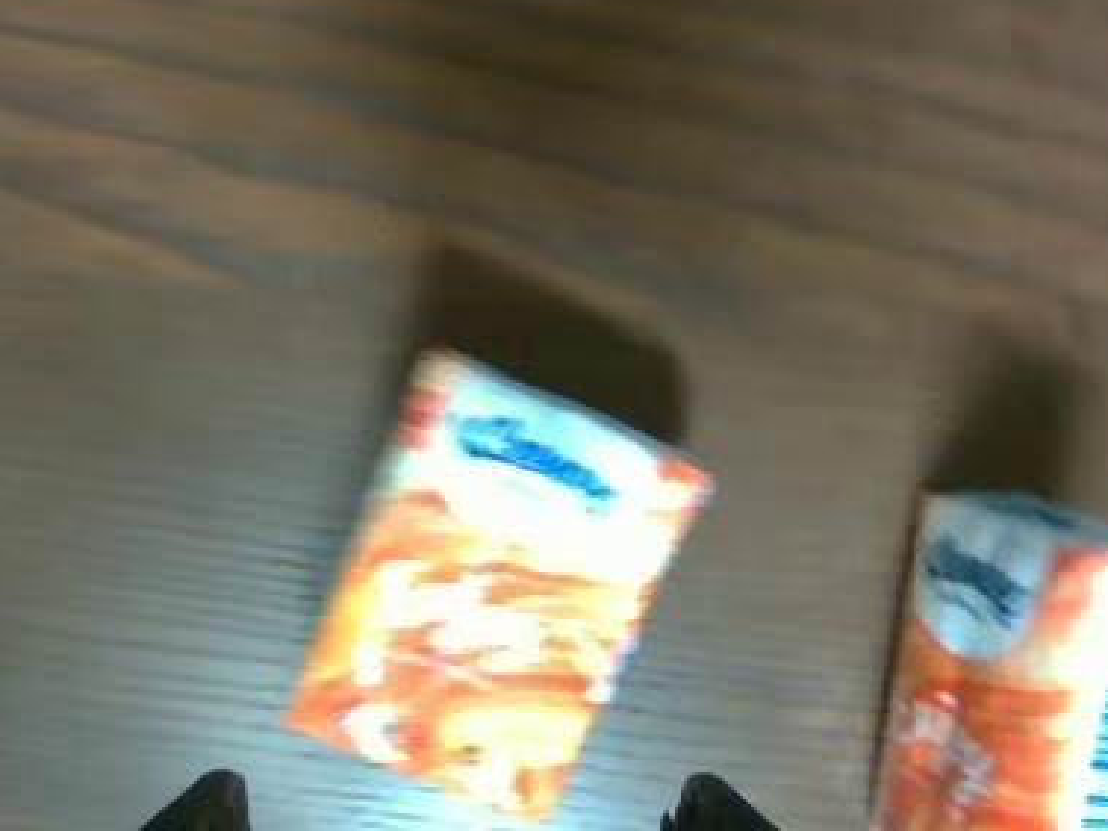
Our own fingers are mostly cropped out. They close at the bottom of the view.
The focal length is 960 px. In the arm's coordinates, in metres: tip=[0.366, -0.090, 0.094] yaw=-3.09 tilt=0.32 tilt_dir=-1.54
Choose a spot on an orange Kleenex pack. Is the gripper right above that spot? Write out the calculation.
Orange Kleenex pack: pixel (1071, 611)
Spot straight below the gripper: (444, 637)
Gap right in the image ≈ 0.096 m
Gap up in the image ≈ 0.010 m
Image right, in the arm's axes = (cos(yaw), sin(yaw)) = (cos(-3.09), sin(-3.09)) = (-0.999, -0.052)
Image up, in the arm's axes = (-sin(yaw), cos(yaw)) = (0.052, -0.999)
Move = gap right × image right + gap up × image up = 0.096 × (-0.999, -0.052) + 0.010 × (0.052, -0.999) = (-0.095, -0.015) m
New position = tip + move = (0.366, -0.090) + (-0.095, -0.015) = (0.271, -0.105) m
Distance to move = √((-0.095)² + (-0.015)²) = 0.096 m
Lined up (within 0.02 m)? 0.096 ≥ 0.02, so no
